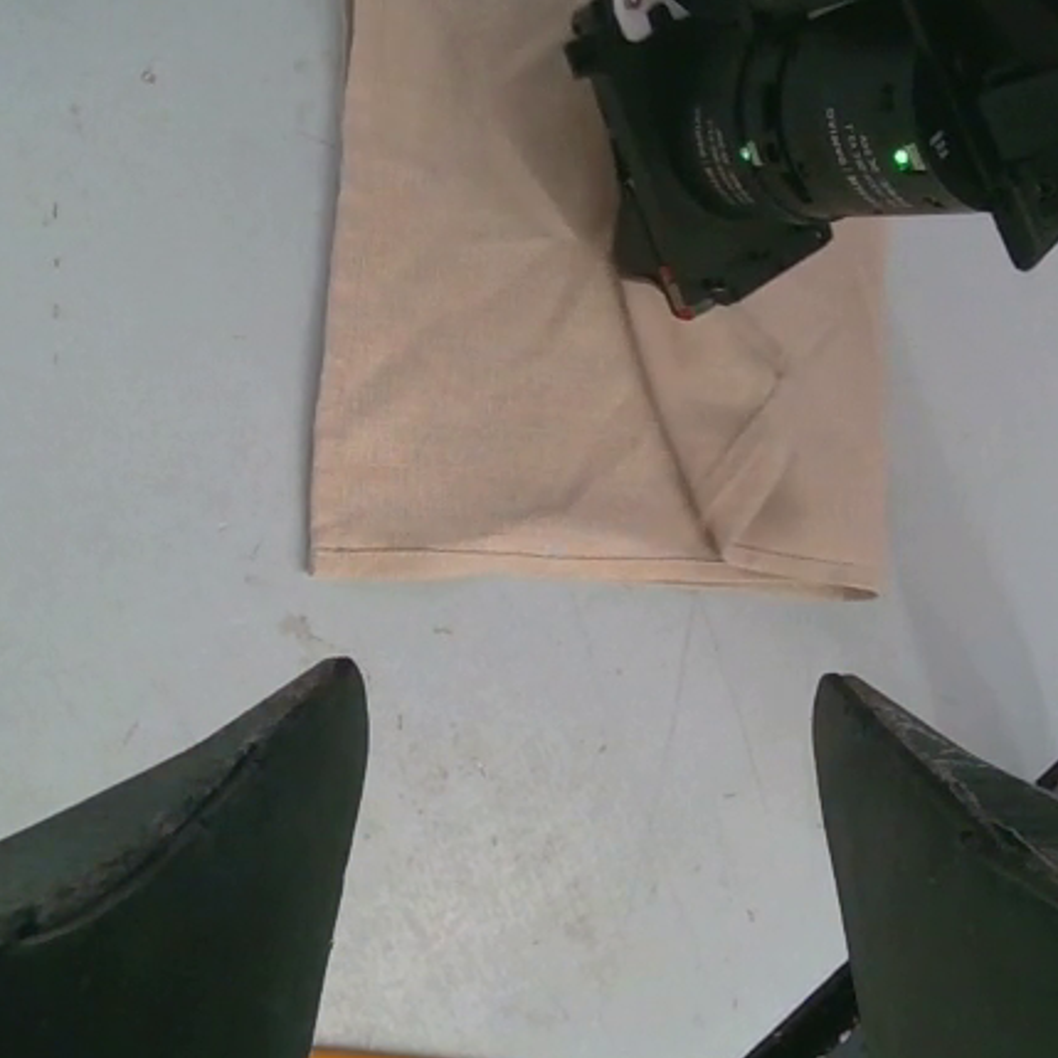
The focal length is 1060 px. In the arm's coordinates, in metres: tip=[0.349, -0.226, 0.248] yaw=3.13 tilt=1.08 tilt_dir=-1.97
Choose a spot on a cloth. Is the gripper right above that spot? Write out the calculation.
Cloth: pixel (568, 437)
Where the gripper would land: (163, 668)
Offset right in the image: about 0.155 m
Offset up in the image: about 0.092 m
Image right, in the arm's axes = (cos(yaw), sin(yaw)) = (cos(3.13), sin(3.13)) = (-1.000, 0.012)
Image up, in the arm's axes = (-sin(yaw), cos(yaw)) = (-0.012, -1.000)
Move = offset right * image right + offset up * image up = 0.155 * (-1.000, 0.012) + 0.092 * (-0.012, -1.000) = (-0.156, -0.090) m
New position = tip + move = (0.349, -0.226) + (-0.156, -0.090) = (0.193, -0.316) m
Length of the move = sqrt((-0.156)^2 + (-0.090)^2) = 0.180 m
Lined up (within 0.02 m)? 0.180 >= 0.02, so no
